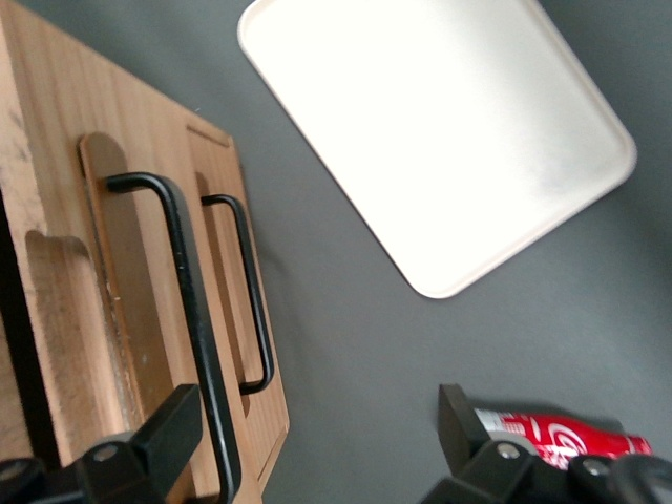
depth of pixel [503, 151]
(in mm) Tell me briefly.
Pixel [503, 151] lies at roughly 436 mm from the camera.
Pixel [134, 239] or pixel [534, 167]: which one is nearer the camera? Tell me briefly.
From the camera's viewpoint, the closer of pixel [134, 239] and pixel [534, 167] is pixel [134, 239].
Camera-to-pixel [233, 462] range, in mm? Tell me briefly.
The z-distance from the camera to pixel [233, 462] is 212 mm.
So how far away from us is pixel [522, 198] in this picture, in mm? Tell me briefly.
From the lens, pixel [522, 198] is about 438 mm away.
Find the distance between pixel [415, 50] and pixel [534, 167]. (in mm) Tell me briefly.
From pixel [415, 50] to pixel [534, 167] it is 180 mm.
how far apart pixel [503, 151] and pixel [233, 462]
(in mm) Tell me briefly.
Straight-line distance, pixel [503, 151] to pixel [233, 462]: 390 mm.
